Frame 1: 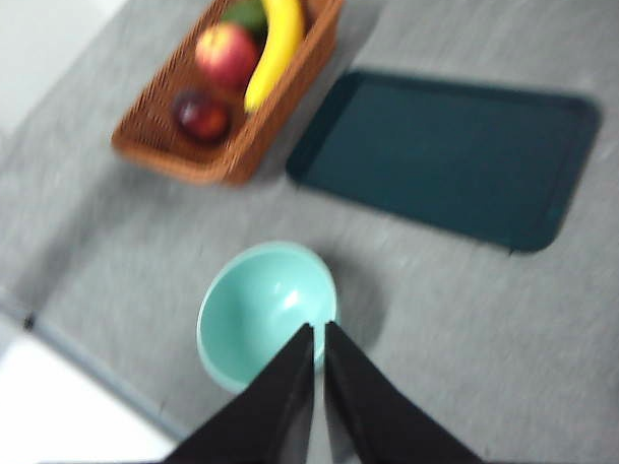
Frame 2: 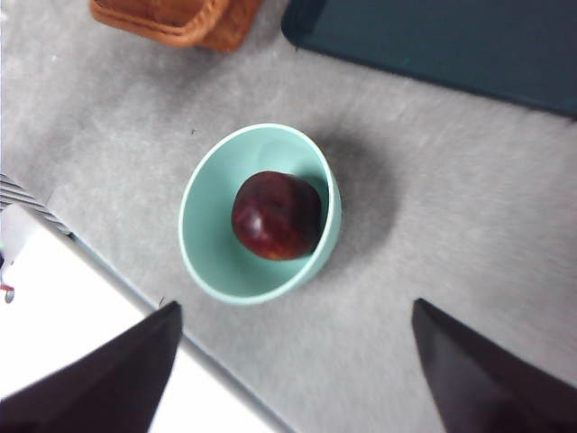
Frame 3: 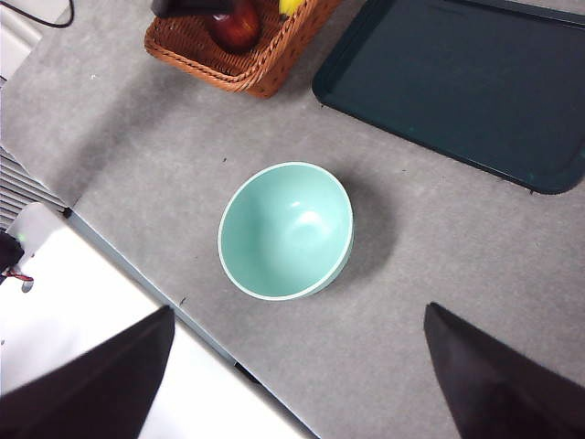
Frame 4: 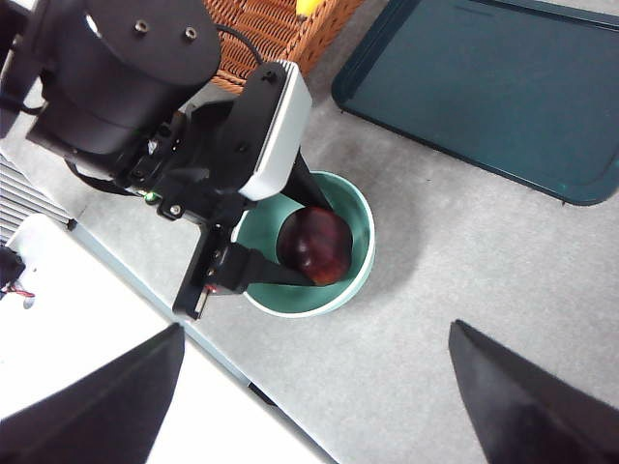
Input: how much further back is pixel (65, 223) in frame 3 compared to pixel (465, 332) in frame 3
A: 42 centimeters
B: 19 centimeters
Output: A
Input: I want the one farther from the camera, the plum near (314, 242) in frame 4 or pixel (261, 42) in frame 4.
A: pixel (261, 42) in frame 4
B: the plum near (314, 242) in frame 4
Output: A
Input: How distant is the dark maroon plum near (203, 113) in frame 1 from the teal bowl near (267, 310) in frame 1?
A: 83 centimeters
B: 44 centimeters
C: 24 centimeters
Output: C
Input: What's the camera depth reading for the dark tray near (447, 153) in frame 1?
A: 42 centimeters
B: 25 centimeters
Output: A
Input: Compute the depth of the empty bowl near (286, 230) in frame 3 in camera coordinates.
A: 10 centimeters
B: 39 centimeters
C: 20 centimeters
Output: B
